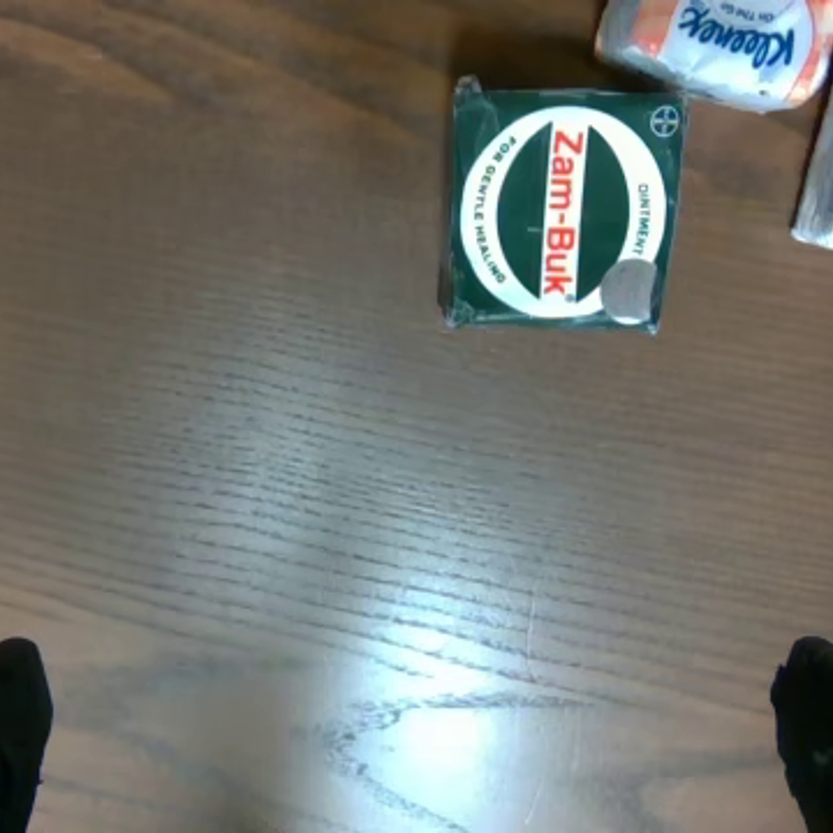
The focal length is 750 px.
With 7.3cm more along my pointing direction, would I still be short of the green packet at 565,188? Yes.
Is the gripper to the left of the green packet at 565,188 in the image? Yes.
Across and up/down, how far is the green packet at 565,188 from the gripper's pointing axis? Right 4.3cm and up 3.9cm.
